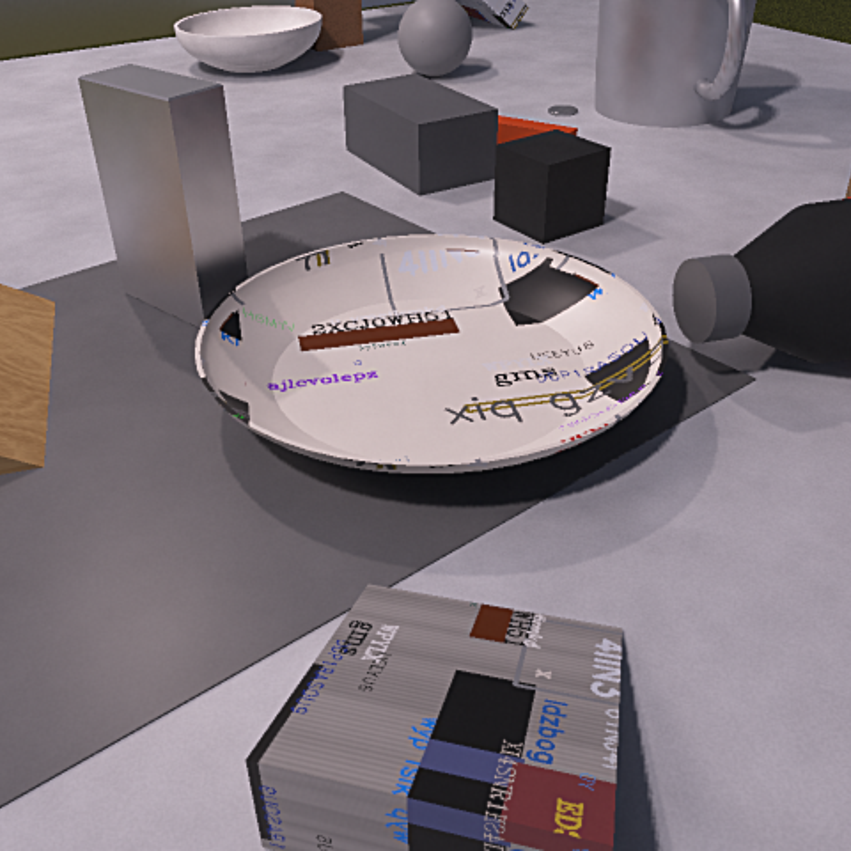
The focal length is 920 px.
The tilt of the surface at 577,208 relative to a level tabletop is 90 deg.
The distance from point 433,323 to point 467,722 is 204 mm.
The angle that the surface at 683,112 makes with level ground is 86 deg.
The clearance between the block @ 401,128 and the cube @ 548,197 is 47 mm.
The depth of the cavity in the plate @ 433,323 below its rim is 18 mm.
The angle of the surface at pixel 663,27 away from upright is 1 deg.
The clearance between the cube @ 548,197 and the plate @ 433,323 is 54 mm.
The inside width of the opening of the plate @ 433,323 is 162 mm.
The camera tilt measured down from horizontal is 35 deg.
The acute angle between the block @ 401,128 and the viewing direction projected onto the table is 29 deg.
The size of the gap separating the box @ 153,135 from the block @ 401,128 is 148 mm.
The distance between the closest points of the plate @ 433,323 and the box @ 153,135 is 13 mm.
